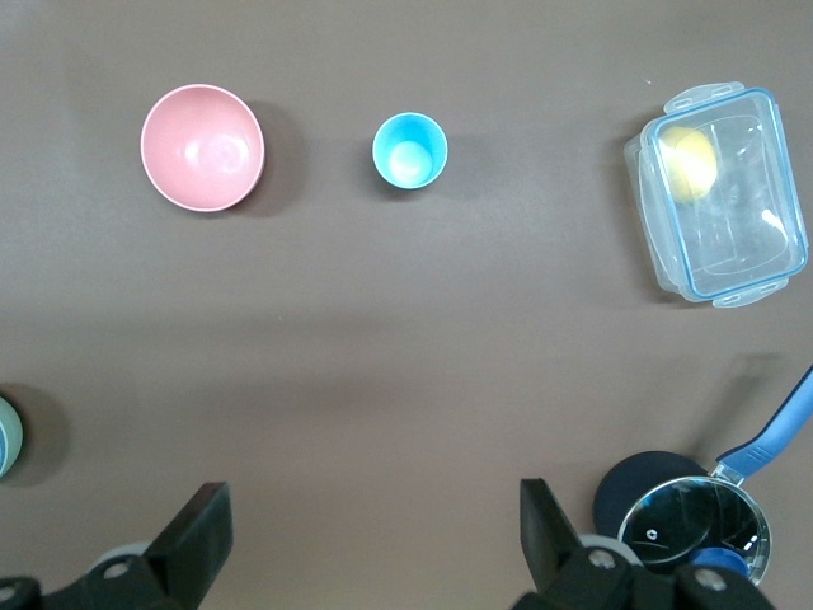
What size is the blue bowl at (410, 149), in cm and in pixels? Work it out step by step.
Real size ≈ 8.3 cm
Opposite edges: (409, 112), (409, 188)
Size in pixels = 188 − 112 = 76 px
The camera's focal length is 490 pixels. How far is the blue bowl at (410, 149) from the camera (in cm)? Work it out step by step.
Distance = focal length × real size ÷ size in pixels = 490 × 8.3 ÷ 76 = 53.5 cm
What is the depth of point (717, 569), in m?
0.10
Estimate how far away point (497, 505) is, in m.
0.63
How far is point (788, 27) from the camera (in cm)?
55.0
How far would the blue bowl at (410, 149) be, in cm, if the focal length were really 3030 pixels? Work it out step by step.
Distance = focal length × real size ÷ size in pixels = 3030 × 8.3 ÷ 76 = 330.9 cm
